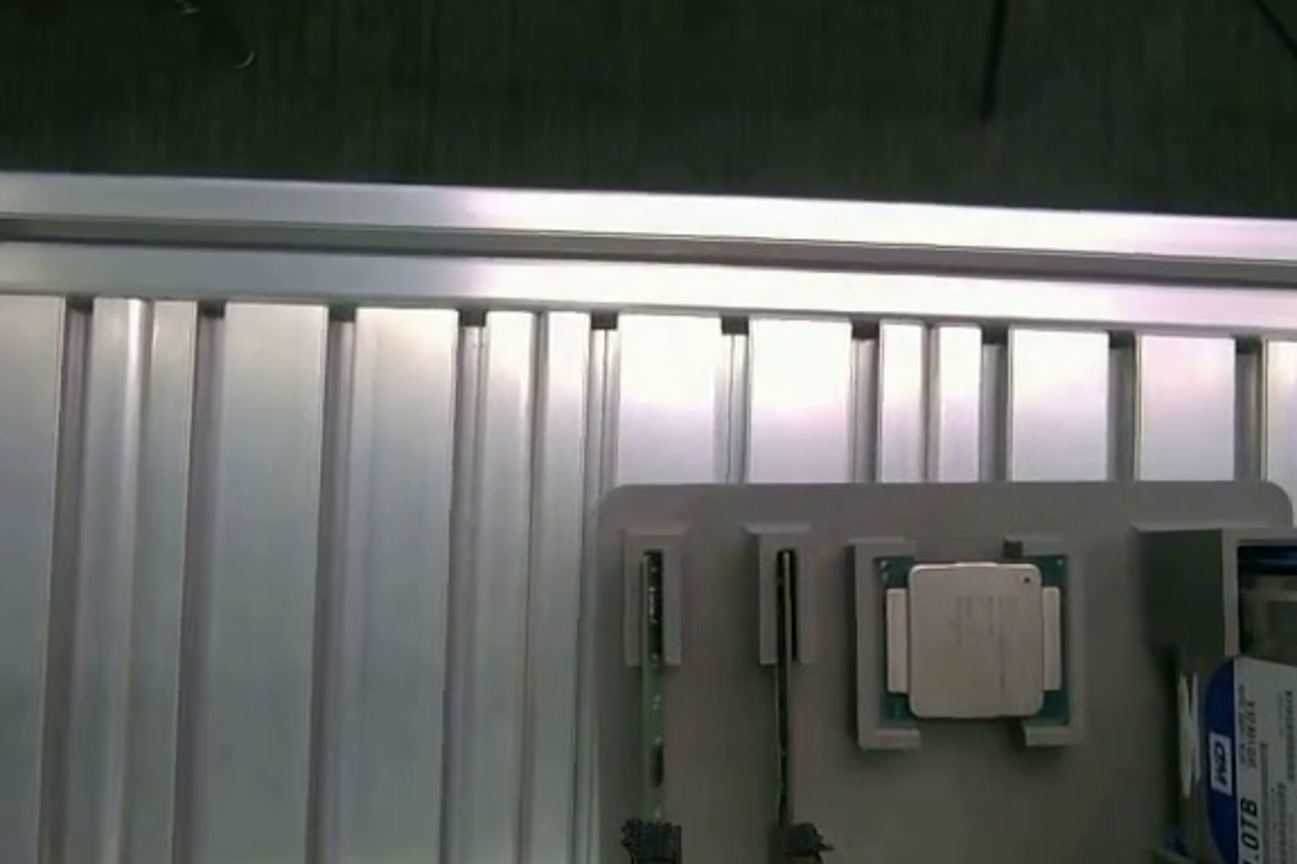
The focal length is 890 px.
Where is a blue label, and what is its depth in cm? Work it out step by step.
Position in the image: (1216, 711)
Edges: (1216, 671), (1221, 858)
Apparent size = √((1221 − 1216)² + (858 − 671)²) = 187 px
Physical size ≈ 5.0 cm
Depth = focal length × physical size ÷ apparent size = 890 × 5.0 ÷ 187 = 23.8 cm
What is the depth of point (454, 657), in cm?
26.8
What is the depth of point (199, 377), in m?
0.27
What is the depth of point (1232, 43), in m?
1.17
